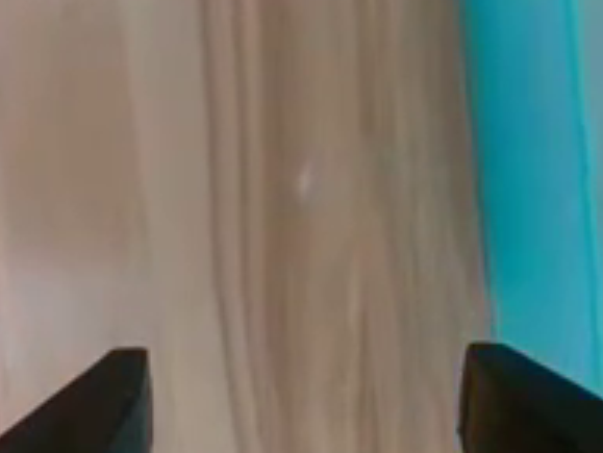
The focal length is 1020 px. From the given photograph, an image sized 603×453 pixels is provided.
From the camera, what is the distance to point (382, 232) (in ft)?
0.724

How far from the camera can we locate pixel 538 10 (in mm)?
166

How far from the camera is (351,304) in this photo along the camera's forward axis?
22.2cm

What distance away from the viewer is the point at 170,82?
0.208 meters

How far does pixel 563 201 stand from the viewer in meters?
0.169

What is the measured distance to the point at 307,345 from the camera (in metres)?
0.222

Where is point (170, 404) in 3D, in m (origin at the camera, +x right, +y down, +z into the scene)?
(-0.029, 0.038, 0.219)

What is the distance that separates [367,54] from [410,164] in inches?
0.99

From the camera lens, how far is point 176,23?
0.206 metres

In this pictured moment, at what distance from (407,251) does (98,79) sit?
75mm

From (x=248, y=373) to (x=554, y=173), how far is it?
84mm

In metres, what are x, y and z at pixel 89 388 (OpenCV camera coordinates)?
(-0.020, 0.015, 0.093)

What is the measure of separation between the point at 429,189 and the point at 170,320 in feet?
0.204

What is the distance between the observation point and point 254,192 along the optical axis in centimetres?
21.5

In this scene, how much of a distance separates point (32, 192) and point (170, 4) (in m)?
0.048

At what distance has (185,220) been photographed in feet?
0.699

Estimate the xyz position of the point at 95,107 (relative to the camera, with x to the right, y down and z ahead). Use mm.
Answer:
(-43, -24, 206)

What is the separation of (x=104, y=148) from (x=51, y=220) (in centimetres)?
1.9
